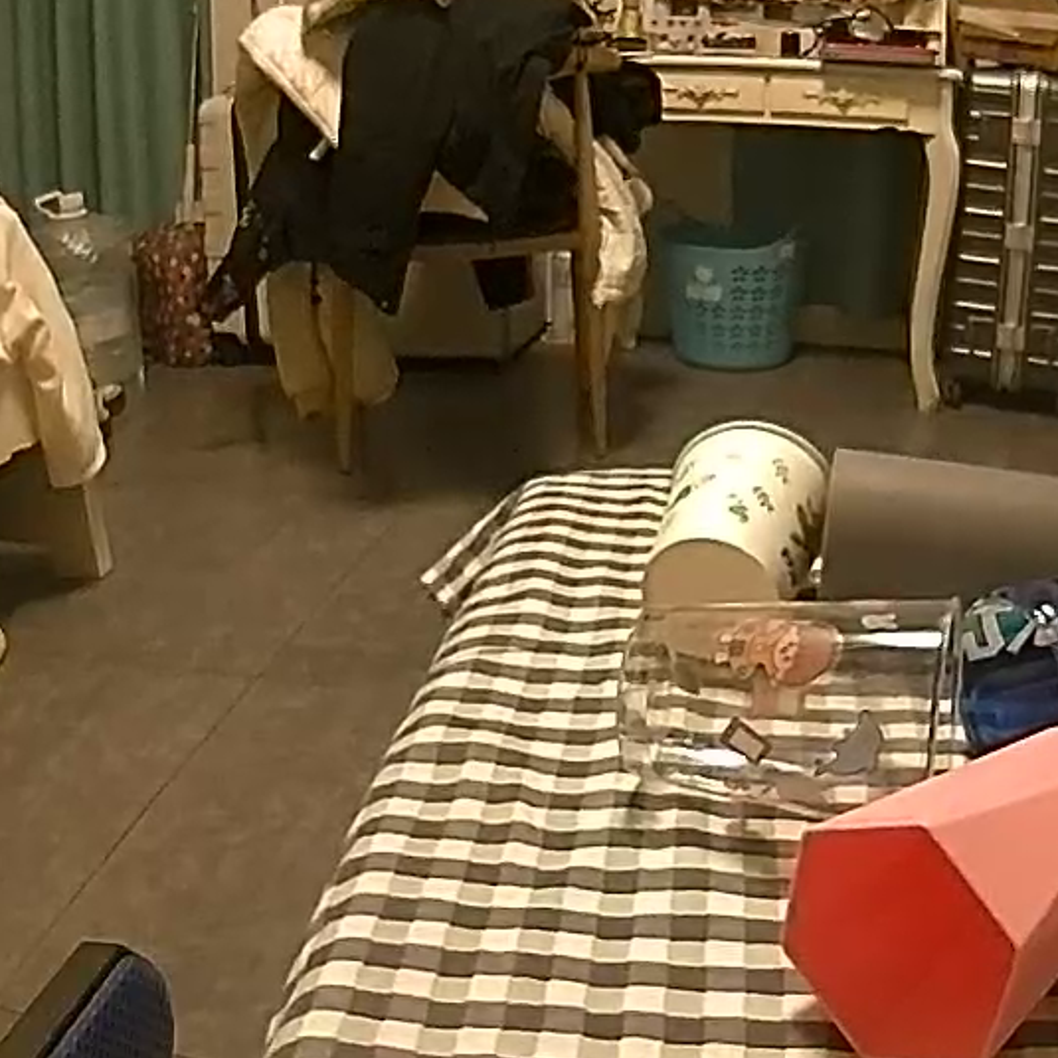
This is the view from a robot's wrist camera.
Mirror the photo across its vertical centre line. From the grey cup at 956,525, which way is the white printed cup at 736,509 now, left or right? right
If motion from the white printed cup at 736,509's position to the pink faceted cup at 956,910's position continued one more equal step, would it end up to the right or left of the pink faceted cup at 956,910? right
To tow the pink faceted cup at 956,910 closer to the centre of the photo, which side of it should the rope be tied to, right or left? left
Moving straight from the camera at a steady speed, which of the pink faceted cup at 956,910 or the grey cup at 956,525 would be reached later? the grey cup
